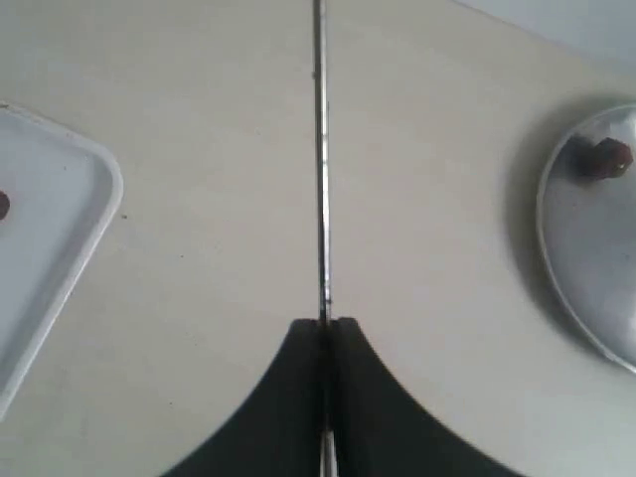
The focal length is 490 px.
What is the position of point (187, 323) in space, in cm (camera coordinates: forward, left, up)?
(29.6, 7.8, -6.3)

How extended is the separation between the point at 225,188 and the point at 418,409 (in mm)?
256

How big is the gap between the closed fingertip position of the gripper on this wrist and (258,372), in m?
0.190

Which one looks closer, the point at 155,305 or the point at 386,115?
the point at 155,305

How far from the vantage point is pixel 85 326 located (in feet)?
0.939

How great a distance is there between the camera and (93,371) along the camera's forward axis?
28.2cm

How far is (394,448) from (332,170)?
0.897ft

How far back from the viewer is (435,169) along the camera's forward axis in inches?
13.60

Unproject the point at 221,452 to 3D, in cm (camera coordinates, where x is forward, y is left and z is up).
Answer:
(6.7, 1.3, -3.2)

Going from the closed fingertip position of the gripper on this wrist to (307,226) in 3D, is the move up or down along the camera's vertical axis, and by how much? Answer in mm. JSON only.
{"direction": "up", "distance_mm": 29}

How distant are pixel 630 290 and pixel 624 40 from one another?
0.197 meters

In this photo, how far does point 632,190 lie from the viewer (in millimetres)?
361

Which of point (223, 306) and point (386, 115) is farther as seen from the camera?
point (386, 115)

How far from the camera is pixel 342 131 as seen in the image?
340 millimetres

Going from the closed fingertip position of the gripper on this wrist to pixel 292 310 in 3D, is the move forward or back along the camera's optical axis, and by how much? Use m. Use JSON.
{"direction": "forward", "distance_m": 0.188}

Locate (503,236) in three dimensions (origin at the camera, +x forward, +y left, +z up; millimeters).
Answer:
(342, -130, -12)

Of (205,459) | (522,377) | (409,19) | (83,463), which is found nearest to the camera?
(205,459)

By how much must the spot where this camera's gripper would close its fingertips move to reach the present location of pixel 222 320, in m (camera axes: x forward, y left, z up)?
(0.179, 0.059, -0.028)

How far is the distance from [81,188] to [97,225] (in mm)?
25

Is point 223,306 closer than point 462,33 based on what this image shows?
Yes

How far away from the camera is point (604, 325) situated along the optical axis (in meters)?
0.336

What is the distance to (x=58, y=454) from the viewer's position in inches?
10.68

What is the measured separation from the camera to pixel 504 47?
0.378m

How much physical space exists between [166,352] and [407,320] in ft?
0.496

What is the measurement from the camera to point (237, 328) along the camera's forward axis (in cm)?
30.0

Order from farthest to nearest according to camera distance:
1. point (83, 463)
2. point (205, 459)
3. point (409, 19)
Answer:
point (409, 19), point (83, 463), point (205, 459)

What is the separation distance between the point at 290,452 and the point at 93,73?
31.6 centimetres
